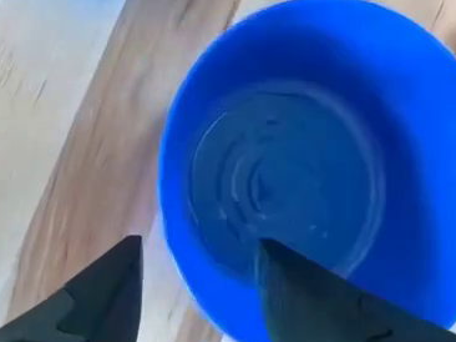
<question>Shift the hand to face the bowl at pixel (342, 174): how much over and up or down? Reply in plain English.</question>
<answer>The in-plane displacement between the gripper axis and the bowl at pixel (342, 174) amounts to 6.0 cm to the right and 0.4 cm up.</answer>
